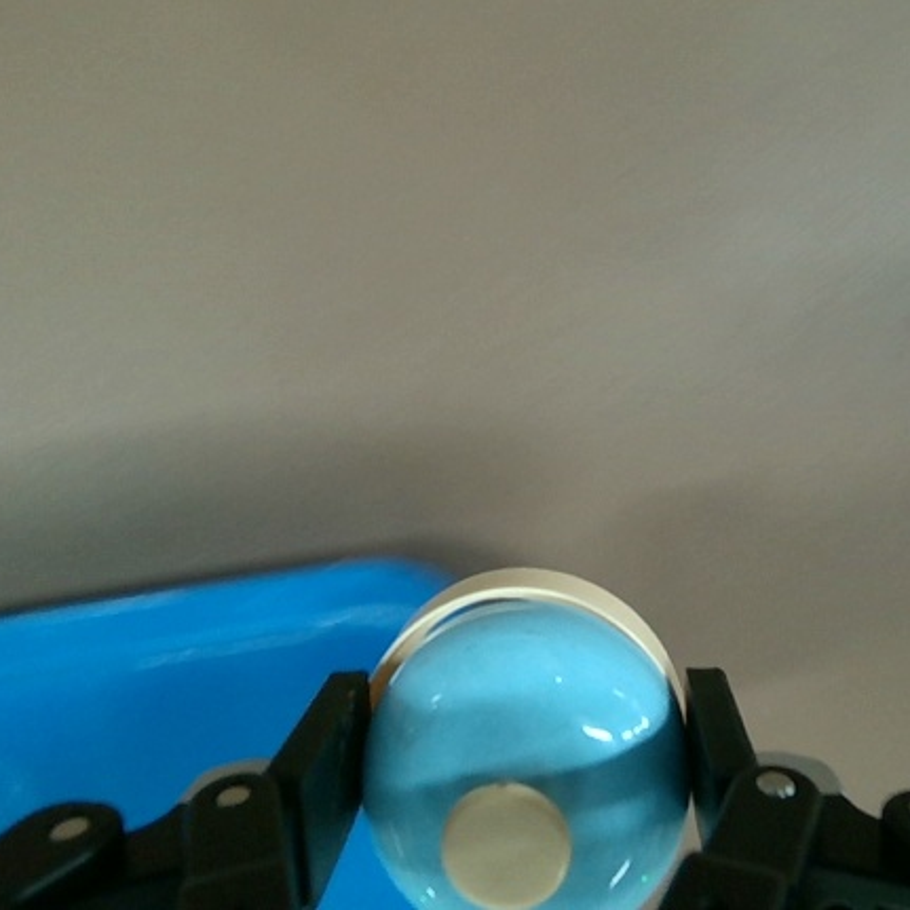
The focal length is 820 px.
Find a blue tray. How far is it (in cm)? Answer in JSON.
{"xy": [102, 699], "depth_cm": 23.8}
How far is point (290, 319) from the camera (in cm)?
24.1
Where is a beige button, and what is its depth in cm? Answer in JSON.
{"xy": [505, 837], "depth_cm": 12.3}
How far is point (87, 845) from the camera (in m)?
0.100
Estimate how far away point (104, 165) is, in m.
0.236
